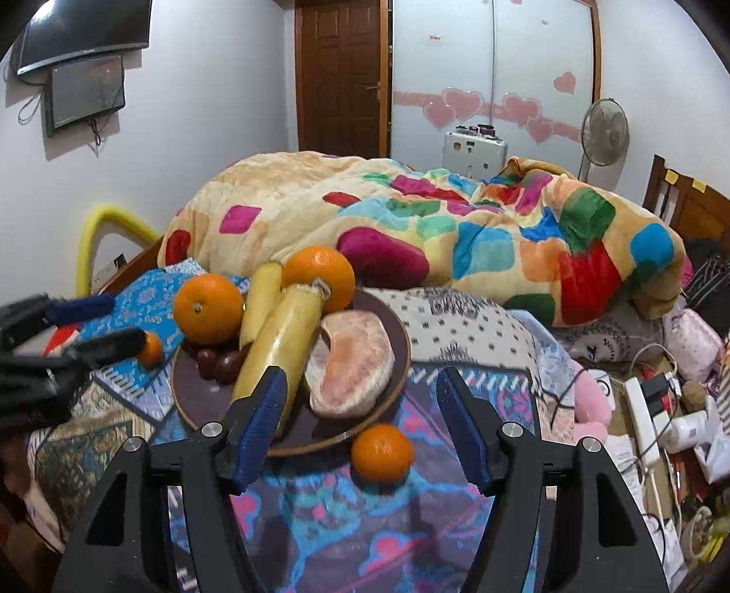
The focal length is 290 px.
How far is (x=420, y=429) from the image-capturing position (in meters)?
0.180

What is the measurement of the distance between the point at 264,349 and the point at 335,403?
0.055m

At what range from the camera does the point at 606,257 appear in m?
0.384

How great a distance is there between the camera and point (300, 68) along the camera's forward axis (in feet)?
6.577

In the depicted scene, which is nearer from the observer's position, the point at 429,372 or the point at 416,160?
the point at 429,372

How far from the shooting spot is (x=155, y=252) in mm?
637

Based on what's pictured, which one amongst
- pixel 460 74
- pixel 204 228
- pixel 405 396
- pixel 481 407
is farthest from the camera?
pixel 460 74

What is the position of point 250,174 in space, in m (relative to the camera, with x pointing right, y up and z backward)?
(-0.301, 0.326, -0.680)

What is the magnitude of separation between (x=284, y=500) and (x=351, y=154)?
273.8cm

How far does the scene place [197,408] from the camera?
0.554 ft

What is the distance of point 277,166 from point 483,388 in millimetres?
771

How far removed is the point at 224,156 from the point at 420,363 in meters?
1.999

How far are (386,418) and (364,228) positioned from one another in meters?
0.336

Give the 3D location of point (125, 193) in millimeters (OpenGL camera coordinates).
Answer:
(-1112, 489, -944)

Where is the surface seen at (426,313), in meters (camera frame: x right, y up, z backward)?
(0.058, -0.016, -0.271)

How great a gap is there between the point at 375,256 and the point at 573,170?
6.557 feet

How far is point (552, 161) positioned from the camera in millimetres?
1539

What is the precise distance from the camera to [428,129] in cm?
170.1

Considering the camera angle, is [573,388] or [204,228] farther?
[204,228]

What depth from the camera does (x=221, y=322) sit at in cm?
21.0

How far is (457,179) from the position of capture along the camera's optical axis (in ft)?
3.012

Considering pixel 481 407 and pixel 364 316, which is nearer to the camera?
pixel 481 407

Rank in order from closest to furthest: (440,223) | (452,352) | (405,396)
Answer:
(405,396)
(452,352)
(440,223)
